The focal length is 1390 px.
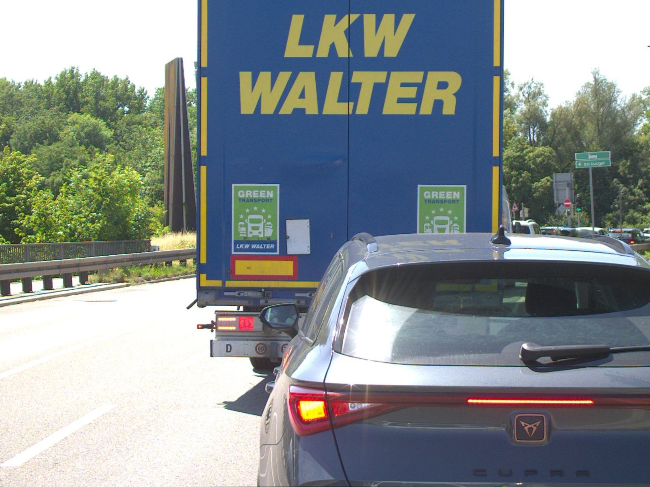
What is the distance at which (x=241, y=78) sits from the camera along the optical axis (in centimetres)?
1160

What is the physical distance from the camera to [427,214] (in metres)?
11.5

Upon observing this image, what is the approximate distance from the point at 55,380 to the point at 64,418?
2.79 m

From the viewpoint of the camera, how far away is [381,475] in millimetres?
4202

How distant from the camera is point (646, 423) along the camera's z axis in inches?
166

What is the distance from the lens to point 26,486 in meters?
7.94

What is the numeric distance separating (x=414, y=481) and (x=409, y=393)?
27 centimetres

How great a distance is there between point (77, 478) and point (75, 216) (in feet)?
117

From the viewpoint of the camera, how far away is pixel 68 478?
8.23 m

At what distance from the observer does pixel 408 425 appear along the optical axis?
4274 millimetres

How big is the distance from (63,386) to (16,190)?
109ft

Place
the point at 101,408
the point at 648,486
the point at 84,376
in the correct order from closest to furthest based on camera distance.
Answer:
the point at 648,486 < the point at 101,408 < the point at 84,376

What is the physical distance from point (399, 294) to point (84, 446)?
525cm

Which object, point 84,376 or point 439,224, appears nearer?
point 439,224

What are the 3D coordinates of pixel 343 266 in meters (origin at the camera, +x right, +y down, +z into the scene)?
(0.08, 0.10, 6.09)

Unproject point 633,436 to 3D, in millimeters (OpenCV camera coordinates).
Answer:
(954, 593, 4321)

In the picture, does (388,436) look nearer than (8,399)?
Yes

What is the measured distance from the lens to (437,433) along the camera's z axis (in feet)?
13.9

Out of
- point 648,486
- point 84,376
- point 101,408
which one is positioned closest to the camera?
point 648,486

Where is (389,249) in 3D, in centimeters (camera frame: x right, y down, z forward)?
(25, 3, 550)

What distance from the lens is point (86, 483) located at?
808 centimetres

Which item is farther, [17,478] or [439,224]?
[439,224]

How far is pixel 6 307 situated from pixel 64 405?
14187 mm
